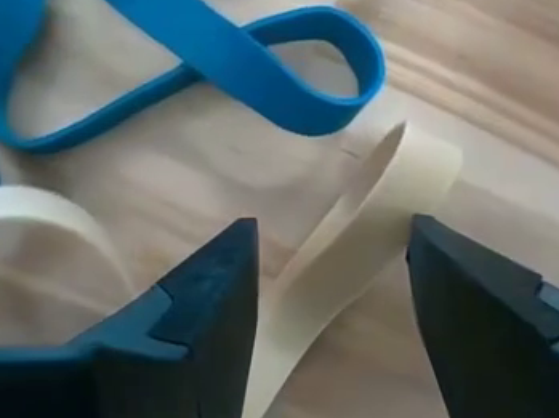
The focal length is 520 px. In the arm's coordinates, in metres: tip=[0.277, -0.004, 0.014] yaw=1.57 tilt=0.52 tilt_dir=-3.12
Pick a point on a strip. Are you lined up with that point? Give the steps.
Strip: pixel (407, 173)
Going straight down, the gripper lands at: (336, 237)
Error right in the image ≈ 0.015 m
Error up in the image ≈ 0.014 m
Image right, in the arm's axes = (cos(yaw), sin(yaw)) = (cos(1.57), sin(1.57)) = (0.001, 1.000)
Image up, in the arm's axes = (-sin(yaw), cos(yaw)) = (-1.000, 0.001)
Move = error right * image right + error up * image up = 0.015 * (0.001, 1.000) + 0.014 * (-1.000, 0.001) = (-0.014, 0.015) m
Goal = tip + move = (0.277, -0.004) + (-0.014, 0.015) = (0.263, 0.011) m
Distance to move = sqrt((-0.014)^2 + 0.015^2) = 0.021 m
Lined up (within 0.02 m)? 0.021 >= 0.02, so no
